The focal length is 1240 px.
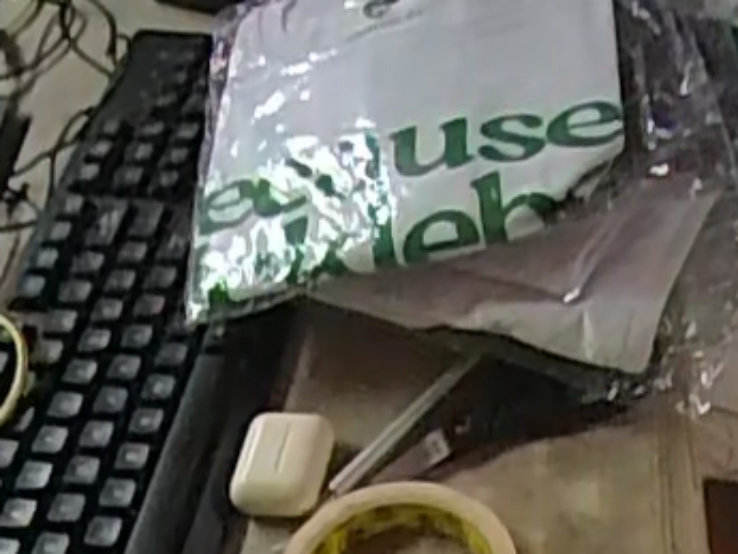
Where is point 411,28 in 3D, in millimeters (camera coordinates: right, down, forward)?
(22, -125, 633)

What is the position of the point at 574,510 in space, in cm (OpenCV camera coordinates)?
(8.5, 9.7, 50.4)

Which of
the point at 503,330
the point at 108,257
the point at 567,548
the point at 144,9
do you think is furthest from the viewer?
the point at 144,9

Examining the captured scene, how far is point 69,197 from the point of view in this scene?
0.660m

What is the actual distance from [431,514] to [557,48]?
0.794 ft

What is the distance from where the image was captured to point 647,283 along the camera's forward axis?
1.744 ft

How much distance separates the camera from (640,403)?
1.687ft

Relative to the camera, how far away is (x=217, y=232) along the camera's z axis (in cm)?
58.1

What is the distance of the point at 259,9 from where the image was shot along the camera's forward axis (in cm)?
71.3

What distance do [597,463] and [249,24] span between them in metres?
0.333

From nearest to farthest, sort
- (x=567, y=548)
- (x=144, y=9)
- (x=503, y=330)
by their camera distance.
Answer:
(x=567, y=548) → (x=503, y=330) → (x=144, y=9)

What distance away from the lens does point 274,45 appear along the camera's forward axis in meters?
0.690

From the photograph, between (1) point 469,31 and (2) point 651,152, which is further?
(1) point 469,31

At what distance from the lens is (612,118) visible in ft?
1.786

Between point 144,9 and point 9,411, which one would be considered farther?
point 144,9

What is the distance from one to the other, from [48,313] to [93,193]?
3.31 inches

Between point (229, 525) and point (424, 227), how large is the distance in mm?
151

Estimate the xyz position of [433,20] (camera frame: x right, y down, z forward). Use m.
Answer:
(0.033, -0.129, 0.631)

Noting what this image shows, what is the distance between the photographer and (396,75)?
60.8 cm

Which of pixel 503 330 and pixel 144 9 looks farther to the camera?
pixel 144 9

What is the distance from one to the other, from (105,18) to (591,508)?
48.1cm

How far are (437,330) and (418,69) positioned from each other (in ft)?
0.463

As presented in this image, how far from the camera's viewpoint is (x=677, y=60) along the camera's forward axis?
0.559 metres
